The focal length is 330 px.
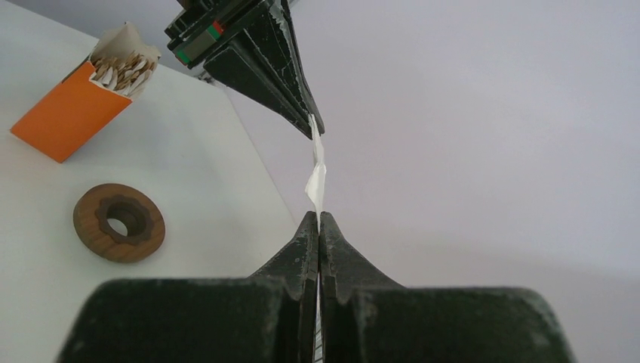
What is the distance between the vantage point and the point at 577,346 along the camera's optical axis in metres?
0.544

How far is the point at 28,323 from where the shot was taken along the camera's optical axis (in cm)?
27.5

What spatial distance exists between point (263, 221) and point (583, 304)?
58.2 cm

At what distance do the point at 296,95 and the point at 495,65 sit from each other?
0.548 metres

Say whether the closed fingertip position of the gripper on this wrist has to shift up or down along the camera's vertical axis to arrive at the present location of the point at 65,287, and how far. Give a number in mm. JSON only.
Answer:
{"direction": "down", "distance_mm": 85}

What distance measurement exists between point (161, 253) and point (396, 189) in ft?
1.459

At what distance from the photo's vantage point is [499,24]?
0.595m

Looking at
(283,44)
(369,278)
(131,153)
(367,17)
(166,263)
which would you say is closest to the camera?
(369,278)

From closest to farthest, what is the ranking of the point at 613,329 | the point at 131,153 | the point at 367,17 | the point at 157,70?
the point at 131,153
the point at 613,329
the point at 157,70
the point at 367,17

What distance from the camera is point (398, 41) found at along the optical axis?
66.9 centimetres

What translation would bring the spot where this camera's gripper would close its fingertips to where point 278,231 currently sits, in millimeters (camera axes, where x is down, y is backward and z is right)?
(88, -531, -90)

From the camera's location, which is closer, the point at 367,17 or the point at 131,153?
the point at 131,153

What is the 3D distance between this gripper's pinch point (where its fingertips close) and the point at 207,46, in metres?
0.111

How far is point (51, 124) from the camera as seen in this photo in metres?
0.346

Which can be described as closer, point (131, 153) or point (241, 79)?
point (241, 79)

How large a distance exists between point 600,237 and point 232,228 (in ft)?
2.029

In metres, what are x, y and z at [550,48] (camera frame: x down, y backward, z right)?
(-0.232, -0.563, 0.398)

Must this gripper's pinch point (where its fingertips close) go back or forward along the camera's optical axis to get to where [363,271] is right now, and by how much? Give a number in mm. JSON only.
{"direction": "back", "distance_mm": 68}

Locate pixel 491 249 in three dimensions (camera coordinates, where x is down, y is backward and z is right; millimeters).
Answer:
(124, -597, 311)

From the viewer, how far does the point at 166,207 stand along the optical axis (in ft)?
1.541

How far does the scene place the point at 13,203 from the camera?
0.315 metres

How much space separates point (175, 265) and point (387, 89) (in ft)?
1.681

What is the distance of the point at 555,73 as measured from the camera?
1.836ft

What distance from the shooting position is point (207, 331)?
30mm

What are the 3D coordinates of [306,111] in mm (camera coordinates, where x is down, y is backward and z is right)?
(-44, -204, -10)

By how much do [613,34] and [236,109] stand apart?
2.520 ft

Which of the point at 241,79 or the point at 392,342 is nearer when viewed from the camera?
the point at 392,342
